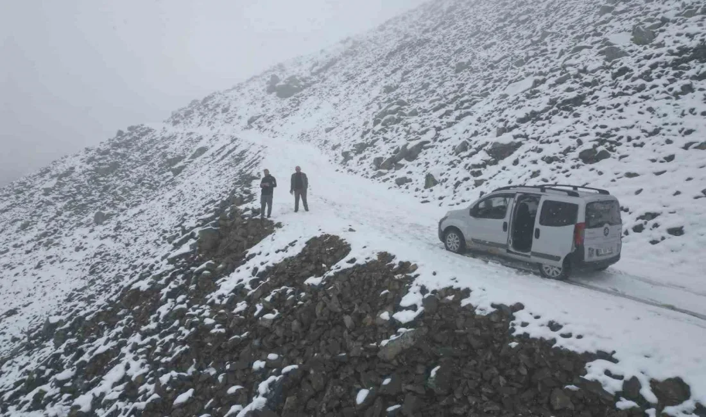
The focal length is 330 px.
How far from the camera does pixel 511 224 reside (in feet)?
25.5

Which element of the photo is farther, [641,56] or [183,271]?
[641,56]

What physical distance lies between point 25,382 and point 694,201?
765 inches

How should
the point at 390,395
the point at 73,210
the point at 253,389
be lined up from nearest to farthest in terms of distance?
the point at 390,395
the point at 253,389
the point at 73,210

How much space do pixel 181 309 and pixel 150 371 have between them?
1.83 metres

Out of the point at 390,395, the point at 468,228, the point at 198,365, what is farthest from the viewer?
the point at 468,228

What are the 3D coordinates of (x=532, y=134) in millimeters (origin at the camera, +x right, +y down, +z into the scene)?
(8070, -3335, 14734)

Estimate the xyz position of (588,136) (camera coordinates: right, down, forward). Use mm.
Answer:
(9182, -2786, 12750)

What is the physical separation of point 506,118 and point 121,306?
1839 centimetres

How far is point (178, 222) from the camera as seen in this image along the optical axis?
1688cm

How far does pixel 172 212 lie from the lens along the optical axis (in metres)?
19.3

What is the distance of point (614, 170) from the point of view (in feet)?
36.6

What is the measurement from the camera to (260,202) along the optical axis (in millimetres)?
12969

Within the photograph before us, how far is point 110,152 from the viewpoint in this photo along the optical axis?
3841cm

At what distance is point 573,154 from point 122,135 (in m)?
52.6

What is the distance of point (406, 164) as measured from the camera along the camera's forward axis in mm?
18734

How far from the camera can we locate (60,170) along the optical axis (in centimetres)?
3666

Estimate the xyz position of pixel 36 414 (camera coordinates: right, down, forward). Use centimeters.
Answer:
(-763, 497, 789)

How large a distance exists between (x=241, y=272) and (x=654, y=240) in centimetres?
1141

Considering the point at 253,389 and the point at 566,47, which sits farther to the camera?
the point at 566,47

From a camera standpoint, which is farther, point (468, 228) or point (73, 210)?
point (73, 210)

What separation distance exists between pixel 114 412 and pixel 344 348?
5.21m

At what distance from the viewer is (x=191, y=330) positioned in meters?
8.01
